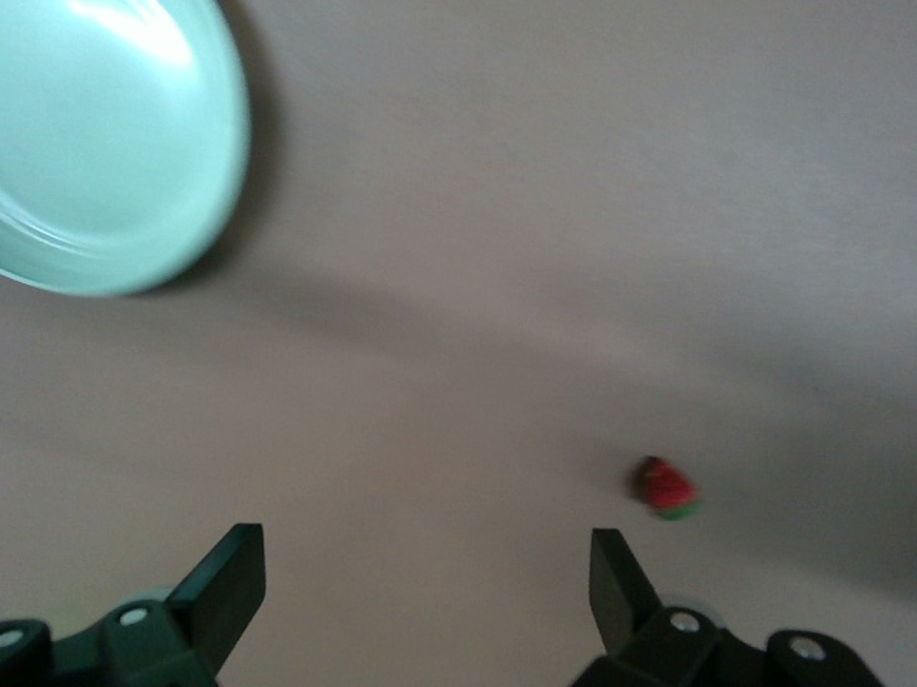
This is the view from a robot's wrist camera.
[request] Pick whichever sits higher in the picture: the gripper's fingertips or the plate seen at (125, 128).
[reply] the plate seen at (125, 128)
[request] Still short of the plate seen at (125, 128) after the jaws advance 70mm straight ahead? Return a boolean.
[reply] true
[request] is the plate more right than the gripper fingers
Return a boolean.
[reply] false
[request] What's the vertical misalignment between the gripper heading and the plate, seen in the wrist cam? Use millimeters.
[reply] up 167mm
